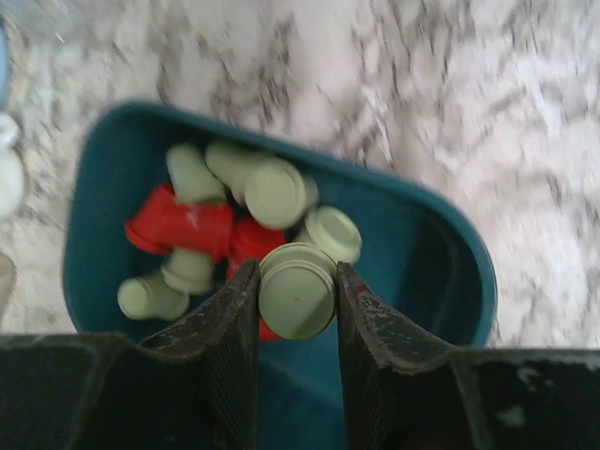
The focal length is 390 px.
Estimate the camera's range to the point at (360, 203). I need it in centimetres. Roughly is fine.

23 centimetres

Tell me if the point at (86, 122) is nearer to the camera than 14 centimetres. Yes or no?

no

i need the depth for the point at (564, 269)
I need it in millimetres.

197 millimetres

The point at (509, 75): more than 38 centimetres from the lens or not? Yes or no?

no

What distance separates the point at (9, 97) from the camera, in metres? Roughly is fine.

0.36 metres

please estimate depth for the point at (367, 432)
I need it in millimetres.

66 millimetres

